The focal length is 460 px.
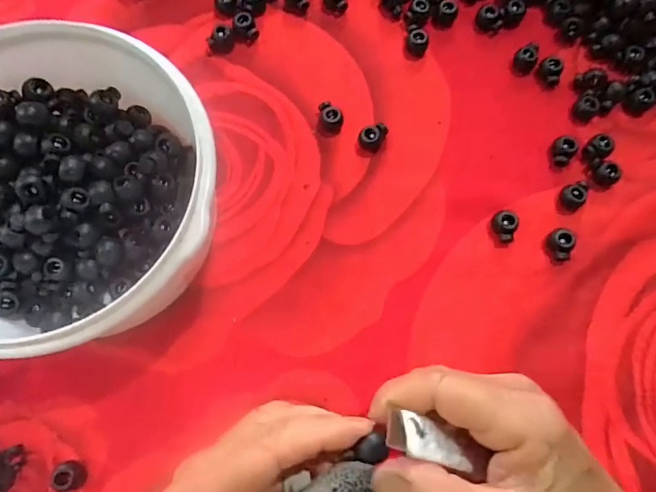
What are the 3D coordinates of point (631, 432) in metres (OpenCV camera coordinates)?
(0.168, 0.104, 0.254)

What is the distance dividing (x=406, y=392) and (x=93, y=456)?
7.00 inches

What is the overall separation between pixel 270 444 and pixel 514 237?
0.628 ft

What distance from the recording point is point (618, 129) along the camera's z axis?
30.4 centimetres

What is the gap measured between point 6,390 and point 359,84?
0.284 m

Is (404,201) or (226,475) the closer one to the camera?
(226,475)

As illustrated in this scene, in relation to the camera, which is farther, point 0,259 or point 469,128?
point 469,128

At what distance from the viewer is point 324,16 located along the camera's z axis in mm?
323

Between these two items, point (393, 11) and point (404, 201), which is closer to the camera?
point (404, 201)

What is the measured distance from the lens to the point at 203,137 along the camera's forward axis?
219 mm

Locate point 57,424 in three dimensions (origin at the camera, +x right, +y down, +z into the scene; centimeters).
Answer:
(-15.0, 9.9, 25.4)

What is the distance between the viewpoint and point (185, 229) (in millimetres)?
208

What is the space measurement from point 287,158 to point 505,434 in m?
0.201

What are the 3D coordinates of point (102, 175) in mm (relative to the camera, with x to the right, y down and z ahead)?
(-125, -39, 255)

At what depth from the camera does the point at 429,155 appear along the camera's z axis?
295 millimetres

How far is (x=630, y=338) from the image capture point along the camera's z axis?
0.878ft

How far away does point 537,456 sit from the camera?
0.176 m

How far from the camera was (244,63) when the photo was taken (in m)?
0.314

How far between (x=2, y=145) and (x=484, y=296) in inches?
11.31

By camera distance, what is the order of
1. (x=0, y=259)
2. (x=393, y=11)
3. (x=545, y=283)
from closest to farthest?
(x=0, y=259) < (x=545, y=283) < (x=393, y=11)

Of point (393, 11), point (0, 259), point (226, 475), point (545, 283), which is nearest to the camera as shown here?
point (226, 475)

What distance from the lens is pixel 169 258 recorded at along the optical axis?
20.5 cm

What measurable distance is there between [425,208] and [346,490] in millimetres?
167
